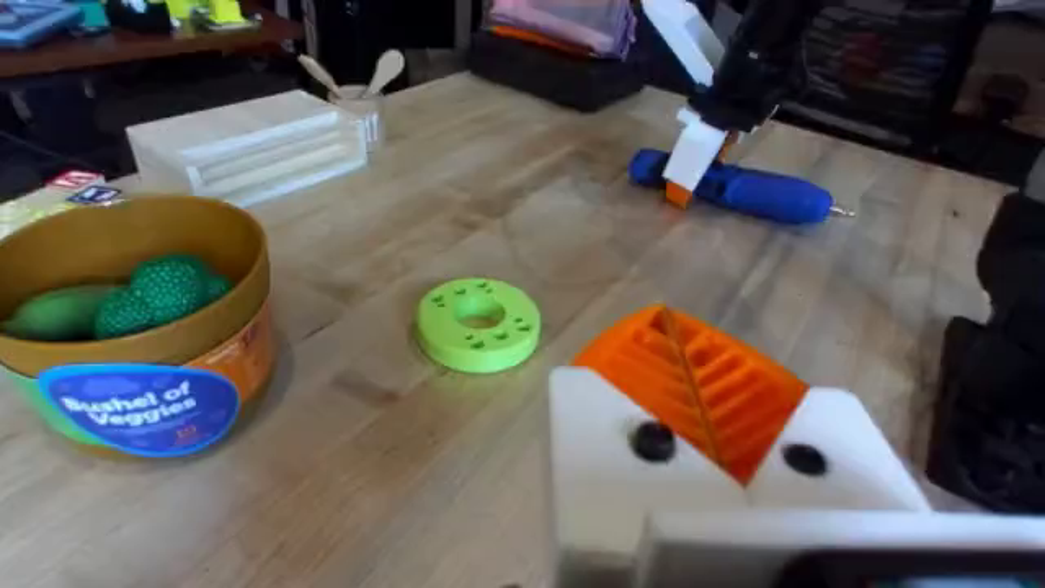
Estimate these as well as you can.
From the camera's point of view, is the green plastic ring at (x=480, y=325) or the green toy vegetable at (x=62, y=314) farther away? Of the two, the green toy vegetable at (x=62, y=314) and the green plastic ring at (x=480, y=325), the farther is the green plastic ring.
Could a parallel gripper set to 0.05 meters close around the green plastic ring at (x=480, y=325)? no
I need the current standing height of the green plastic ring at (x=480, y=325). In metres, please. As it sits, the green plastic ring at (x=480, y=325) is 0.020 meters tall.
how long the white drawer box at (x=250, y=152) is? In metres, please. In the real world, the longest dimension of the white drawer box at (x=250, y=152) is about 0.209 meters.
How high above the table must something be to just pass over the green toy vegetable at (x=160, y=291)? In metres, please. Measured up from the table, the highest point of the green toy vegetable at (x=160, y=291) is at 0.106 meters.
